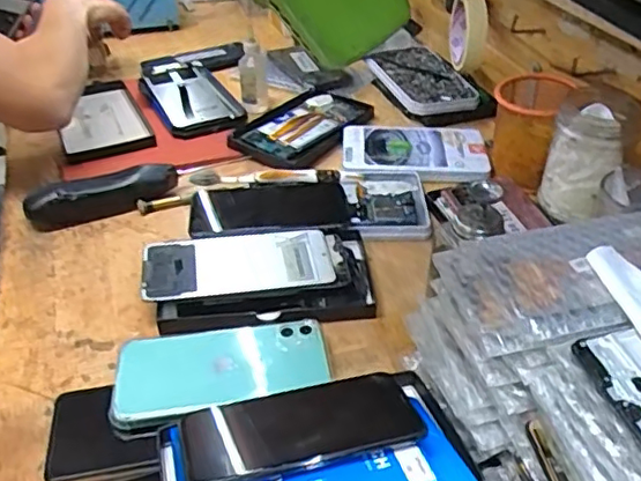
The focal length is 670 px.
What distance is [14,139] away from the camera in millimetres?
721

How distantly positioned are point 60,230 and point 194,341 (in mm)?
208

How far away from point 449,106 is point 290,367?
428mm

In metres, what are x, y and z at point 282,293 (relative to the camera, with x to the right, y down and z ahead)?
(-0.031, 0.042, 0.545)

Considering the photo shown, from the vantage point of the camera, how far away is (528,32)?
2.266 ft

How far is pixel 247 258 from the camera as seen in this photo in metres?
0.56

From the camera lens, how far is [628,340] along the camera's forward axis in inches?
13.89

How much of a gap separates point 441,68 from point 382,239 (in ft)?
1.06

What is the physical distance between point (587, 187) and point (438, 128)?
0.704ft

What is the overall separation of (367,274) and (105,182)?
10.59 inches

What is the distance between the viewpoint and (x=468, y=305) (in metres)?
0.40

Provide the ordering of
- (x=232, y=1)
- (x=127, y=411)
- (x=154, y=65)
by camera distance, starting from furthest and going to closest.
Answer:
(x=232, y=1) > (x=154, y=65) > (x=127, y=411)

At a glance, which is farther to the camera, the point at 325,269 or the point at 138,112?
the point at 138,112

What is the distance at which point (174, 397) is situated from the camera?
1.520 feet

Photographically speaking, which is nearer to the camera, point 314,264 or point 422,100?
point 314,264

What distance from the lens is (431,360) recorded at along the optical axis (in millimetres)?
429

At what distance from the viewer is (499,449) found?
0.39 m

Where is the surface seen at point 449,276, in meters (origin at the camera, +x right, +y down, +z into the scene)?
(0.082, 0.023, 0.422)

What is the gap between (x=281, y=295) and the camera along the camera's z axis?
54.5cm

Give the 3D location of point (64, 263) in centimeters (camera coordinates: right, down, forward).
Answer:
(-22.5, 1.9, 59.4)

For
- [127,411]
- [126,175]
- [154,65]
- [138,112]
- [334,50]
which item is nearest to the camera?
[334,50]

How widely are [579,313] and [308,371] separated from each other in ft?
0.66

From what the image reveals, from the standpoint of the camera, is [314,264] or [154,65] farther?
[154,65]
